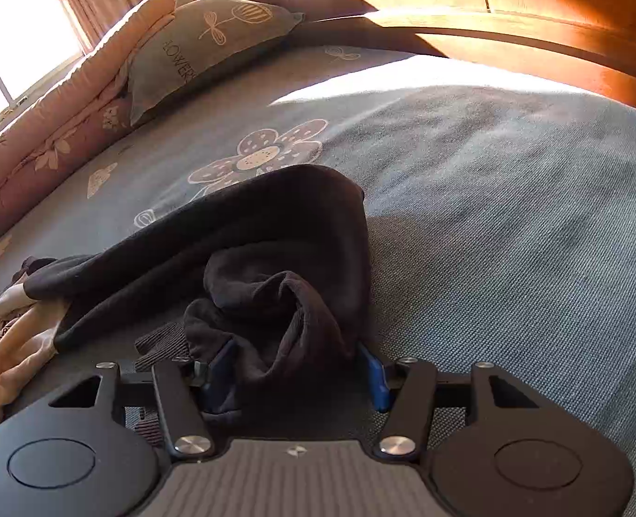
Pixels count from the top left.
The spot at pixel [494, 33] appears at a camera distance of 12.1 in.
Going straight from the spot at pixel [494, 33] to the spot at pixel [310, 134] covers 10.3 in.
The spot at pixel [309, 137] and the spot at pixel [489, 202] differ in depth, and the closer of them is the spot at pixel [489, 202].
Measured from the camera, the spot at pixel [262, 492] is 1.8 in away.
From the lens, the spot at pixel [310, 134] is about 13.2 in away.
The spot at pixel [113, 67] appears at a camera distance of 25.4 in.
